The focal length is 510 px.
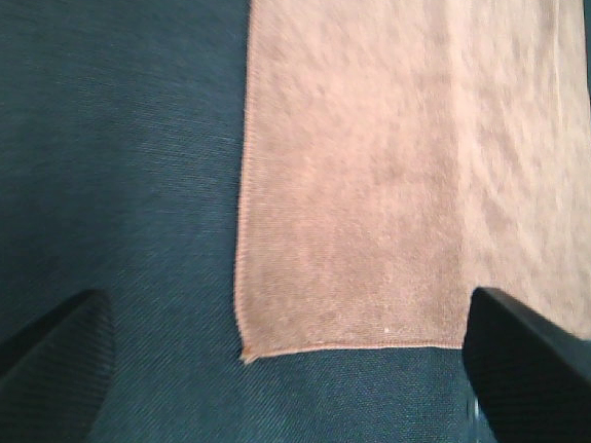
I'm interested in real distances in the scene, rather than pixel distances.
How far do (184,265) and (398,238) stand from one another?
13.7 cm

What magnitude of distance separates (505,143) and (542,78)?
0.265 ft

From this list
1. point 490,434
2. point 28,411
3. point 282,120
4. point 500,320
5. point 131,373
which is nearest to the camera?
point 28,411

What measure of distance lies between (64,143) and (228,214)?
0.273 ft

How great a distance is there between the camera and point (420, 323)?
0.318m

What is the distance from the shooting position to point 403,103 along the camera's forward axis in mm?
332

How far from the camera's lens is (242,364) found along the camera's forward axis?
255 mm

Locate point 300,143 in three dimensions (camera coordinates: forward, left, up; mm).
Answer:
(287, -3, 45)

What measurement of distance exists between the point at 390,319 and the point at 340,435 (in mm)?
70

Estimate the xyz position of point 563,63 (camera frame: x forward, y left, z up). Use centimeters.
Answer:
(43.3, -22.9, 13.6)

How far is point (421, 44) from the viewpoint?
1.136 ft

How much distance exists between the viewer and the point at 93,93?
231 millimetres

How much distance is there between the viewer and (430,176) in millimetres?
336

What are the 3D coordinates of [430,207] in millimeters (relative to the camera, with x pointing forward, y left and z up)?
(333, -88, 10)

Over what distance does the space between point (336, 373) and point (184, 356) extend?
0.088 m

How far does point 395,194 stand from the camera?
0.319 meters

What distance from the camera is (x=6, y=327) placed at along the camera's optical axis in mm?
206

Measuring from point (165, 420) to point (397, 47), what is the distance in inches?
10.25

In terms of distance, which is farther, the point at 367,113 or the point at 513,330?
the point at 367,113

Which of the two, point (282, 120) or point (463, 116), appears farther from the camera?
point (463, 116)

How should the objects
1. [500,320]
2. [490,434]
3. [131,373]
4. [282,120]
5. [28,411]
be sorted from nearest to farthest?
[28,411], [500,320], [131,373], [282,120], [490,434]

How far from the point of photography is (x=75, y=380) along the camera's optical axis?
10.2 cm
